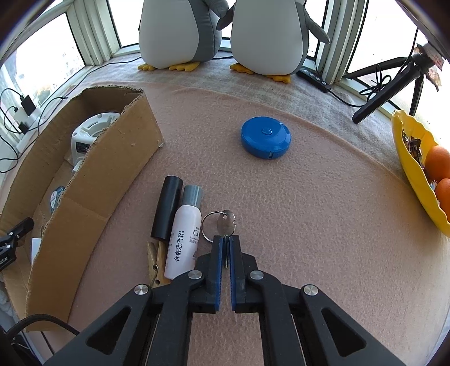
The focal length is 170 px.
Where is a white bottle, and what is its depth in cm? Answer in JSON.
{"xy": [184, 239], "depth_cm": 11.1}
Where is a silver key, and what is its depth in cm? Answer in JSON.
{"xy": [226, 222], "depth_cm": 13.1}
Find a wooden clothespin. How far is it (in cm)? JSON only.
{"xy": [158, 262], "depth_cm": 11.2}
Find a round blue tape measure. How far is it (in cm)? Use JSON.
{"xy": [266, 138], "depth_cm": 15.3}
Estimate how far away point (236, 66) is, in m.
0.235
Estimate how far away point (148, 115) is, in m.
0.128
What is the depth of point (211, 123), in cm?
18.0
